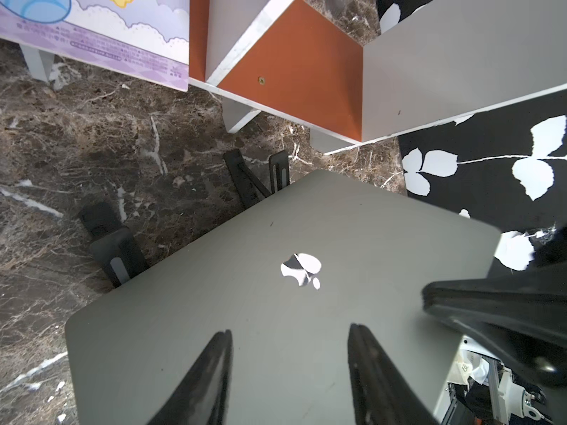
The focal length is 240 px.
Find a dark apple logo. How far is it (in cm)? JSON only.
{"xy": [301, 266], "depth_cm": 18.2}
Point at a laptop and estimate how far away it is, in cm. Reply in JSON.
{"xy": [330, 257], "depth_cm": 18.6}
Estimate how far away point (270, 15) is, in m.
0.149
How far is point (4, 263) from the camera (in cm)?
22.7
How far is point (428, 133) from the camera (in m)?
0.696
